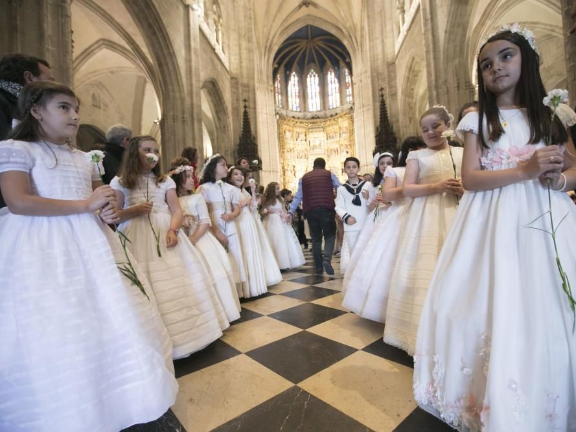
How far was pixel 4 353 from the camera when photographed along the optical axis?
1133 millimetres

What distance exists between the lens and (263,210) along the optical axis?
5.88 meters

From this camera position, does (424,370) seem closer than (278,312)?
Yes

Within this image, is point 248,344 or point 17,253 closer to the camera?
point 17,253

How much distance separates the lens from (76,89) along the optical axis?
41.2 ft

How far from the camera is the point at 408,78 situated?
1153 cm

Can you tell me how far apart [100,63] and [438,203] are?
15.1 m

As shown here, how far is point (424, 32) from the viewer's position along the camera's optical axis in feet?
24.8

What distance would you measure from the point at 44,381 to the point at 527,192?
1929 mm

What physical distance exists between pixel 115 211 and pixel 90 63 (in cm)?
1414

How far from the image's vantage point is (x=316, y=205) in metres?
4.80

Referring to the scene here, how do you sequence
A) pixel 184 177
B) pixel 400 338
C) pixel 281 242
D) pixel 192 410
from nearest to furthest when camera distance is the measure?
1. pixel 192 410
2. pixel 400 338
3. pixel 184 177
4. pixel 281 242

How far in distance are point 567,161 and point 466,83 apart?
734cm

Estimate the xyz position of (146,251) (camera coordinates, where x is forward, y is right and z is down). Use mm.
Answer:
(2069, -986, 249)

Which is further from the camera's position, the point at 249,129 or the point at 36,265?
the point at 249,129

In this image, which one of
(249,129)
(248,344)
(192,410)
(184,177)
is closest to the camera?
(192,410)

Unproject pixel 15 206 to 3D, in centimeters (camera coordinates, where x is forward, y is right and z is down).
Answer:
(128, -114, -4)

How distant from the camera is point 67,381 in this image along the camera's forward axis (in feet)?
3.67

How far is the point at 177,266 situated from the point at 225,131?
39.8 feet

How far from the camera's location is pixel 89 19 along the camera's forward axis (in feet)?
33.1

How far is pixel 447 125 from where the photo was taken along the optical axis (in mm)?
2031

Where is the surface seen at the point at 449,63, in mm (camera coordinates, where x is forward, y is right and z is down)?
(7150, 4159, -3913)

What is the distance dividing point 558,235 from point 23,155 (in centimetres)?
217
